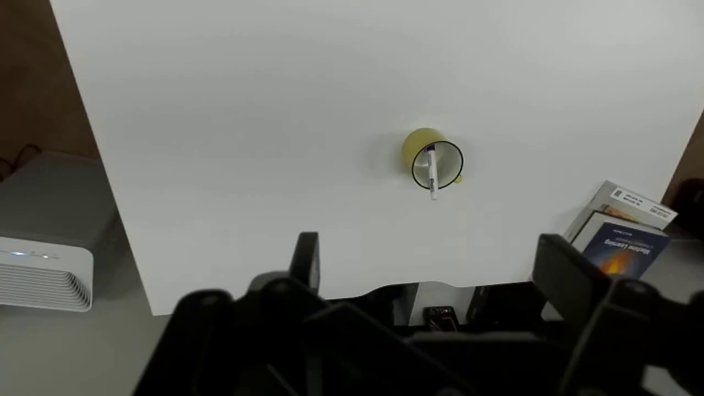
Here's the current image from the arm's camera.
The thin white marker at (432, 172) is at a depth of 74.3cm.
From where the picture was taken, the spot at (178, 158) is about 74.0cm away.
From the viewpoint of this photo, the spot at (396, 17) is 67.2cm away.
Looking at the spot at (137, 110) and the spot at (459, 302), the one further back is the spot at (459, 302).
In this image, the depth of the spot at (363, 86) is roughly 72.2cm.
